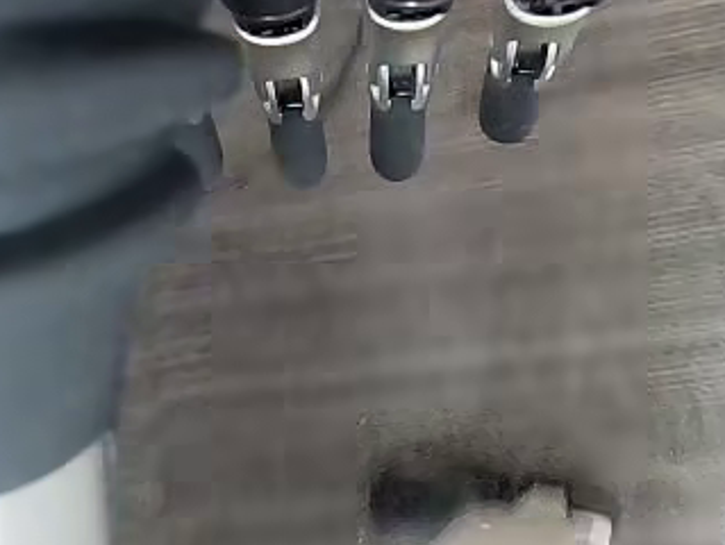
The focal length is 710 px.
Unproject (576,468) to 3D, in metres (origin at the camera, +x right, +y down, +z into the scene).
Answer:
(0.178, 0.165, 0.615)

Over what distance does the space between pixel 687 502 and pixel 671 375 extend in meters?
0.105

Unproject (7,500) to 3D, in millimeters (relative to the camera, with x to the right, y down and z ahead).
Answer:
(-33, 21, 66)

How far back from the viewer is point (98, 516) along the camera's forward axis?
0.252 feet

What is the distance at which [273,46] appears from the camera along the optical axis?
14.9 centimetres

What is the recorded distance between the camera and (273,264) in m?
0.621

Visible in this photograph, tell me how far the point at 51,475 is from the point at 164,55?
0.041 metres

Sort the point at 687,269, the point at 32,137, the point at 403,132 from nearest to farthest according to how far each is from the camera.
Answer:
the point at 32,137 < the point at 403,132 < the point at 687,269

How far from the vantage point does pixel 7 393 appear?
0.199 ft

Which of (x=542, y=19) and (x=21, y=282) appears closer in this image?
(x=21, y=282)

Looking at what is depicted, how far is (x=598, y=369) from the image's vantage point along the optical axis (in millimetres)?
608

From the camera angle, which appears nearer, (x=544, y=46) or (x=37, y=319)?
(x=37, y=319)

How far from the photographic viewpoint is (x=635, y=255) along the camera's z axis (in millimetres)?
601

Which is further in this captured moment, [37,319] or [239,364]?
[239,364]

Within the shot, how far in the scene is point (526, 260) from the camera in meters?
0.607

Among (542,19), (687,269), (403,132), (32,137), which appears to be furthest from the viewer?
(687,269)

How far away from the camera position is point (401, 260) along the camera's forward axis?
2.014 feet

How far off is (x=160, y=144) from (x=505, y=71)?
116 mm

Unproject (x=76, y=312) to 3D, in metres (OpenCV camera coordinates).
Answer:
(-0.025, 0.004, 0.061)

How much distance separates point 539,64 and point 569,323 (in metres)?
0.473

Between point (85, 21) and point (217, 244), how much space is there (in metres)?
0.577

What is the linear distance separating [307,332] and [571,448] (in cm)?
24.2

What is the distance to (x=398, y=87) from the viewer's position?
0.182 m
